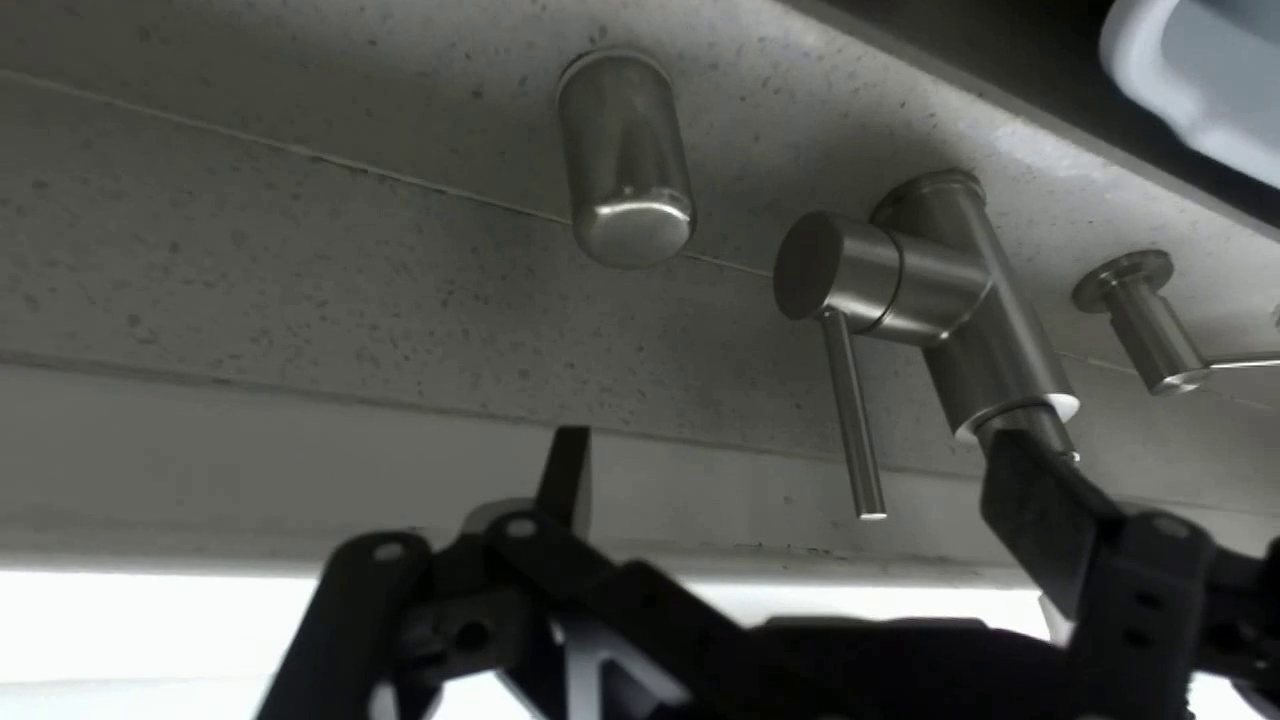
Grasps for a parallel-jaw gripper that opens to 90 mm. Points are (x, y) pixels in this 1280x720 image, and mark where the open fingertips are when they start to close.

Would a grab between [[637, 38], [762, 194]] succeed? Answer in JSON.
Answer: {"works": false, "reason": "slips"}

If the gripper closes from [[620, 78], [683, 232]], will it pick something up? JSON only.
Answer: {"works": true}

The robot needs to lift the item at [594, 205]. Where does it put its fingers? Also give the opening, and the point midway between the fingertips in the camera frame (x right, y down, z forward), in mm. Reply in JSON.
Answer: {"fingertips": [[538, 183], [712, 154]], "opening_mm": 63, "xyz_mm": [-7, -69, 263]}

